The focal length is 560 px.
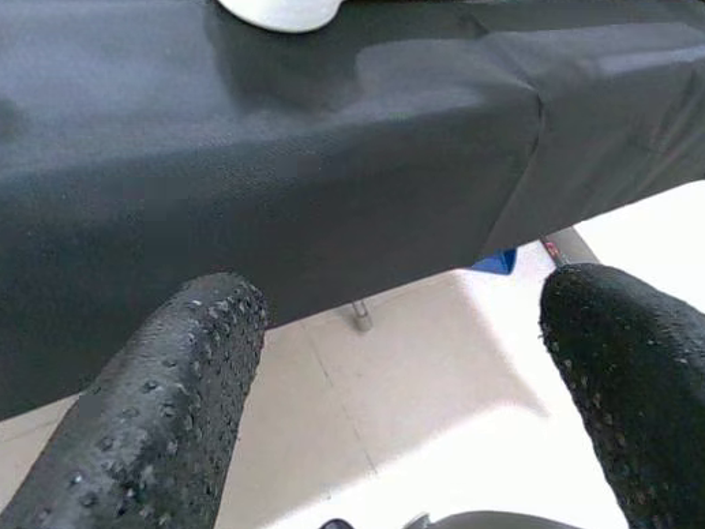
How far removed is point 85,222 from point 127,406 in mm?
148

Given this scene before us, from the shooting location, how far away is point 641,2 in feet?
1.187

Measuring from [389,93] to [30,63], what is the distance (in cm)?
13.4

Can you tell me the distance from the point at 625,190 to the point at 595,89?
0.385 feet

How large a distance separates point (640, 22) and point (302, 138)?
0.861 ft

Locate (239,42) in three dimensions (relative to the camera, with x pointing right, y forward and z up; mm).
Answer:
(-47, 226, 92)

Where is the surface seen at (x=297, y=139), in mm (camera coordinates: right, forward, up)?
(-21, 210, 48)

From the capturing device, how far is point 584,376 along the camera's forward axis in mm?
87

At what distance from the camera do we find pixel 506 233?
34.2 cm

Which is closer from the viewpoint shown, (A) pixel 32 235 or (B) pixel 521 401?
(A) pixel 32 235

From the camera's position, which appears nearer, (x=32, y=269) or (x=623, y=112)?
(x=32, y=269)

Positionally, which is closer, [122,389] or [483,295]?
[122,389]

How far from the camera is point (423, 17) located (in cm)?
27.4

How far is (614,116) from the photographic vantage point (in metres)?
0.308

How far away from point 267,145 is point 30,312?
0.105m

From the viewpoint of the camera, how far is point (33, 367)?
22.2 centimetres

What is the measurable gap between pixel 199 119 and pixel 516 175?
0.178 meters

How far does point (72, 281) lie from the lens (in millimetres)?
205

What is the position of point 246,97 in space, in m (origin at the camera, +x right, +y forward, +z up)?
(-0.040, 0.209, 0.064)

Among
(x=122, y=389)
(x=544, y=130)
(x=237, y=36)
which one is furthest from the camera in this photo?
(x=544, y=130)

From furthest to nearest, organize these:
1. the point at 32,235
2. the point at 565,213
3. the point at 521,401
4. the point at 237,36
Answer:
the point at 521,401 > the point at 565,213 > the point at 237,36 > the point at 32,235

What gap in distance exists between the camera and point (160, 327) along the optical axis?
0.075 meters

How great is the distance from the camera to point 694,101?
1.127ft
